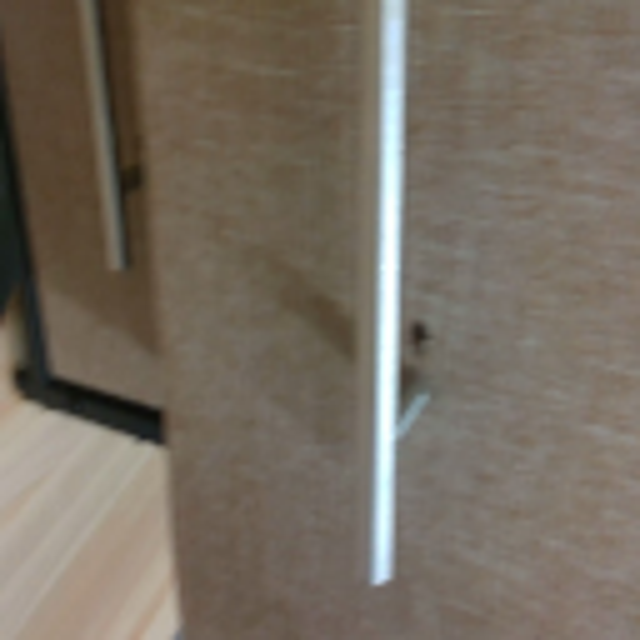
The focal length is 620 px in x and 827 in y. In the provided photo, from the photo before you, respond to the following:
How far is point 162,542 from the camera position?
0.687 metres

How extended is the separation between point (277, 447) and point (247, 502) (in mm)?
24

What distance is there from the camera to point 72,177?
0.409 m

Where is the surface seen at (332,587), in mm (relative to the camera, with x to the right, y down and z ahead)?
(4, 76, 232)

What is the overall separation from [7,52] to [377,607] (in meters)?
0.351

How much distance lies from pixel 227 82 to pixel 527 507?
0.462 feet

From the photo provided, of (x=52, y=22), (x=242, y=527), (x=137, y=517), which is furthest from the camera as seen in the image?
(x=137, y=517)

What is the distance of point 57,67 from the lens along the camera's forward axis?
1.289 ft

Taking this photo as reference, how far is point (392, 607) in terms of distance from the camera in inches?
8.80

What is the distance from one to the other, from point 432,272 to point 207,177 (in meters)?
0.082

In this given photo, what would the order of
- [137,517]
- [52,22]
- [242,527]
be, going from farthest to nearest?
1. [137,517]
2. [52,22]
3. [242,527]

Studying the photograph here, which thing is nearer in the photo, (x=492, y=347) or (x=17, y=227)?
(x=492, y=347)

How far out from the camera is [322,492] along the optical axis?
0.225 m

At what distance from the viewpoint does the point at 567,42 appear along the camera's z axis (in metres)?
0.166

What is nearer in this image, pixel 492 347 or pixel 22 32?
pixel 492 347

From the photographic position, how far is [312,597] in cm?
23.7

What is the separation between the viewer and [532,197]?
0.579 ft

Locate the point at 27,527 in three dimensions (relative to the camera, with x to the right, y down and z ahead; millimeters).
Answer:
(-236, 126, 502)

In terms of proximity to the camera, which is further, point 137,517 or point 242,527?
point 137,517

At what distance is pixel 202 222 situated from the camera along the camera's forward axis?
0.719ft

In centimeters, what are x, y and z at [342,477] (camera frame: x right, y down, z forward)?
(0.8, 4.3, 22.0)

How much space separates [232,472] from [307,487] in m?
0.032
